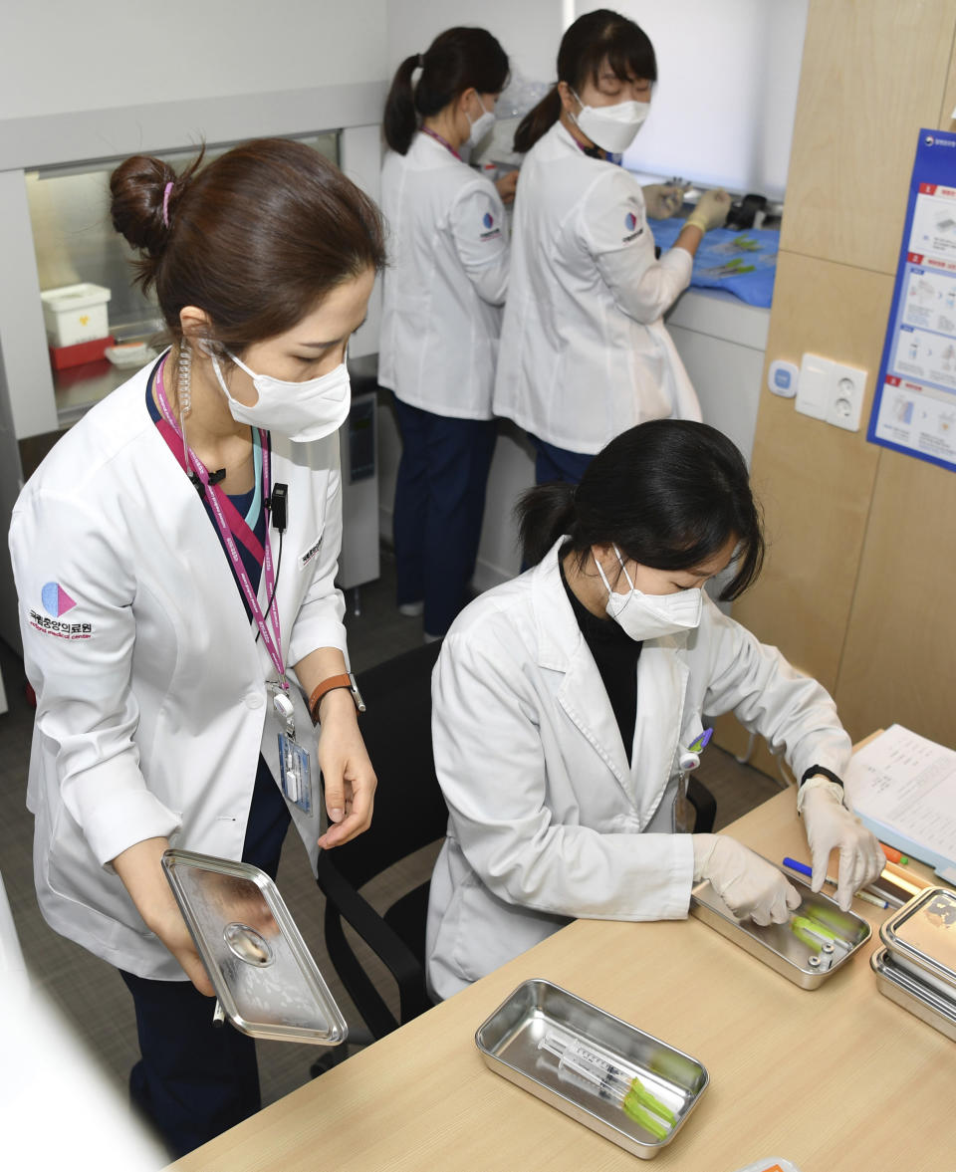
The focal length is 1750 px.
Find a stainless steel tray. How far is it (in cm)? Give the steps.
Pixel: (603, 1041)
Endpoints: (491, 1015), (690, 1111)
Size in the image = sqrt((690 - 491)**2 + (1111 - 1015)**2) = 221 px
Real size ~ 21.1 cm
Depth = focal length * real size / size in the image = 1750 * 21.1 / 221 = 167.1 cm
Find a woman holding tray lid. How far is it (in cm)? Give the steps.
Pixel: (199, 596)
Endpoints: (164, 1138), (249, 146)
Size in the image = sqrt((249 - 164)**2 + (1138 - 146)**2) = 996 px
Real size ~ 97.0 cm
Depth = focal length * real size / size in the image = 1750 * 97.0 / 996 = 170.4 cm
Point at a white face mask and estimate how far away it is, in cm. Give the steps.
Pixel: (293, 403)
Endpoints: (223, 392), (349, 408)
Size in the image = sqrt((349 - 223)**2 + (408 - 392)**2) = 127 px
Real size ~ 12.3 cm
Depth = focal length * real size / size in the image = 1750 * 12.3 / 127 = 169.5 cm
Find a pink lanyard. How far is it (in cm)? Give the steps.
Pixel: (239, 530)
Endpoints: (164, 354), (286, 689)
Size in the image = sqrt((286 - 164)**2 + (689 - 354)**2) = 357 px
Real size ~ 36.0 cm
Depth = focal length * real size / size in the image = 1750 * 36.0 / 357 = 176.5 cm
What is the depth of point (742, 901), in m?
1.802
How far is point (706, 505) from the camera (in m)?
1.820
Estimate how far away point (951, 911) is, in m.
1.817
